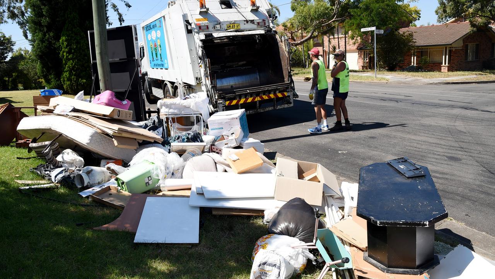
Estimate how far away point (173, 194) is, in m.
4.285
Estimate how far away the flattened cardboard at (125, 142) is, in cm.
536.7
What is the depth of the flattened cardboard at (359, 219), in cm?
331.4
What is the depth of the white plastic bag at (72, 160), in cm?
499.6
